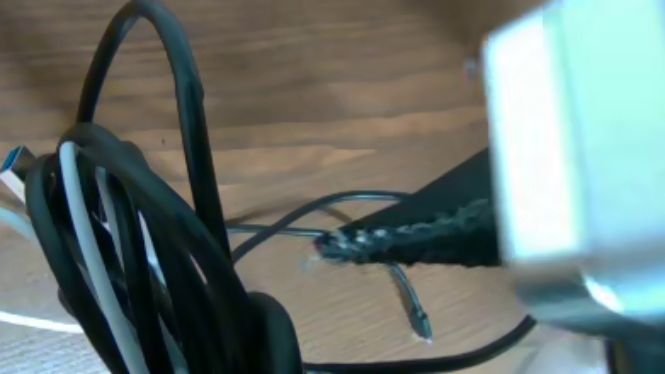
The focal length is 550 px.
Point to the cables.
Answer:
(126,228)

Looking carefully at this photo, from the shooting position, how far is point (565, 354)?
18.24 inches

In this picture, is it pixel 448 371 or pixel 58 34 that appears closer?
pixel 58 34

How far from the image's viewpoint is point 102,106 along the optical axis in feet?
0.942

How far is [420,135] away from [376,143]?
4.0 cm

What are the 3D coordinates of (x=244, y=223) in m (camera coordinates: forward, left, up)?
(0.325, 0.053, -0.022)

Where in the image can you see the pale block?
(628, 145)

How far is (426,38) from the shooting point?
412 mm

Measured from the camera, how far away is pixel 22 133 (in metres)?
0.265

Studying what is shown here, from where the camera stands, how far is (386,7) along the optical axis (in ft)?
1.298

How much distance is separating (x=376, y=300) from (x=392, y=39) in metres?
0.179

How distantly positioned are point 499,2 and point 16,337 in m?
0.412

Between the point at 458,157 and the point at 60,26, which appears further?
the point at 458,157

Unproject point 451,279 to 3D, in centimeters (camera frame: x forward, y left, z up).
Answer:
(40.6, -8.4, -6.7)

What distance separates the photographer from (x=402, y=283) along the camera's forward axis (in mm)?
383

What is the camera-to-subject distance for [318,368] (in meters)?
0.343

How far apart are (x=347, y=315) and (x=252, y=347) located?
0.275 m

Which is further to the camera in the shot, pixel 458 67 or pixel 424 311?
pixel 458 67

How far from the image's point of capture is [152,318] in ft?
0.343
